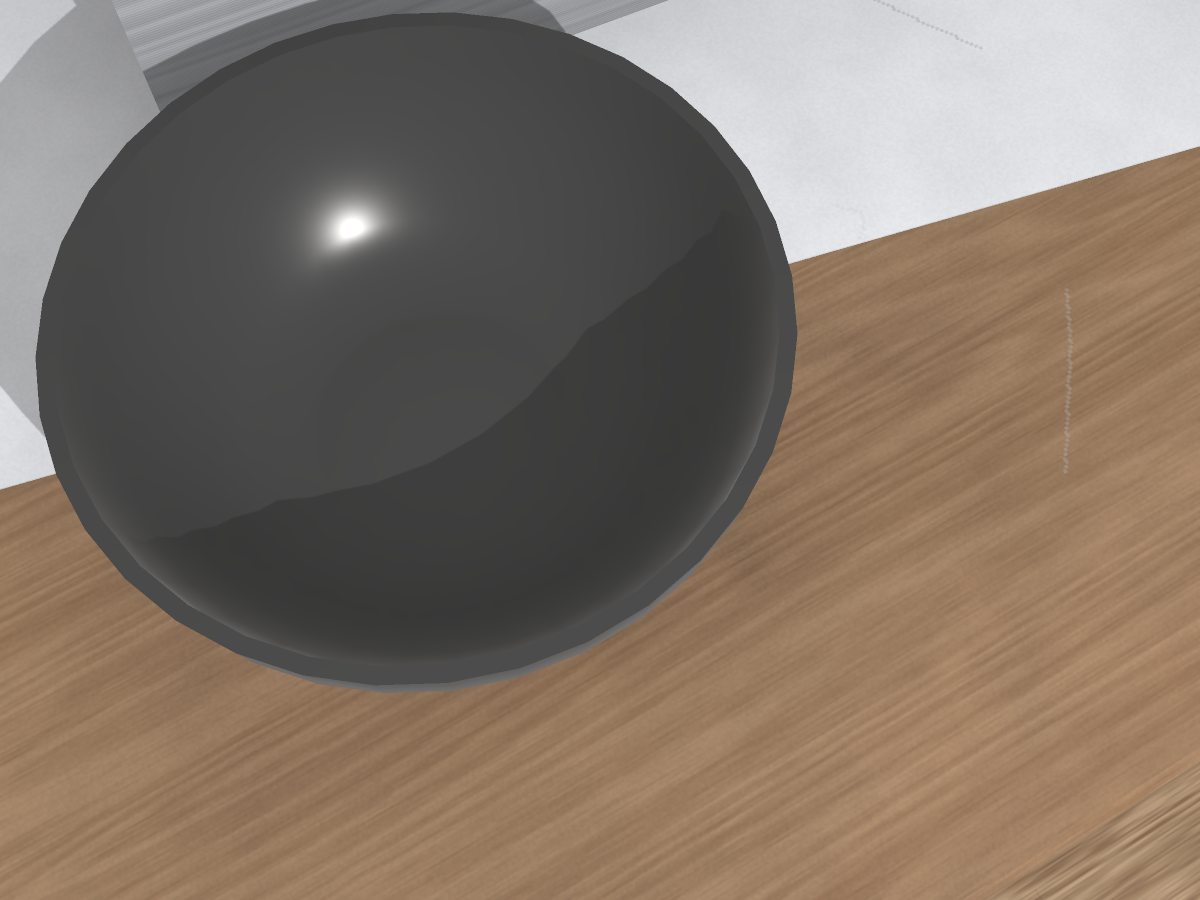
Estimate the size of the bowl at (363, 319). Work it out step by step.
Actual size ≈ 12.6 cm
Edge pixels: (101, 176), (733, 521)
Size in pixels = √((733 − 101)² + (521 − 176)²) = 720 px
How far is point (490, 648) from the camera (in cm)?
26.7
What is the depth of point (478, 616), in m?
0.281
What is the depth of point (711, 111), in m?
0.338
